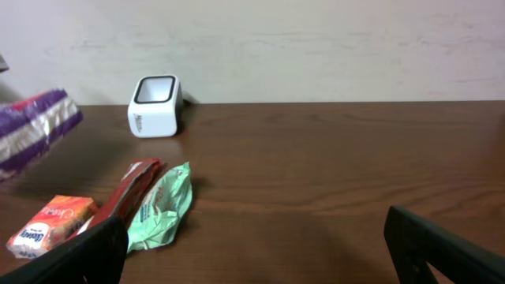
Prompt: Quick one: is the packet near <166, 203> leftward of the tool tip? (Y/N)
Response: Y

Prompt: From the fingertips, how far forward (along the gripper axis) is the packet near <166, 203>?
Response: 6.3 inches

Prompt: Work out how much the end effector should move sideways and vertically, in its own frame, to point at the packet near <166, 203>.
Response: left by 3.8 inches, then down by 4.4 inches

